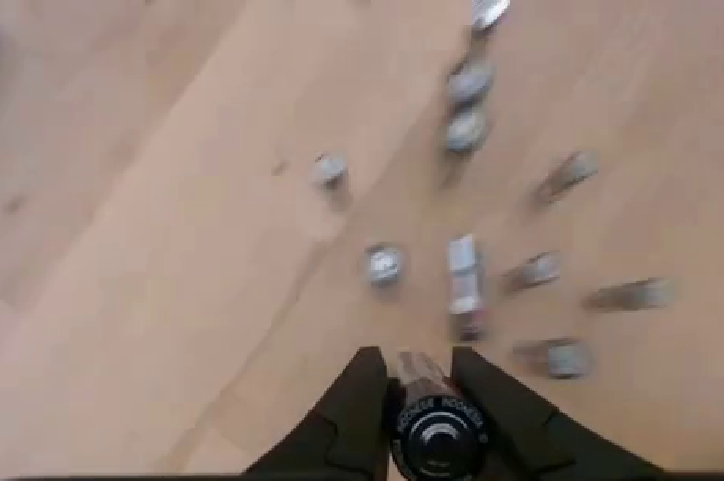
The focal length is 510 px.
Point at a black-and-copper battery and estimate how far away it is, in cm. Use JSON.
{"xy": [439, 431], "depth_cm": 7.5}
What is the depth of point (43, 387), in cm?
20.7
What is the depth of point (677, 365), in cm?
21.1
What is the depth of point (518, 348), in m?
0.211
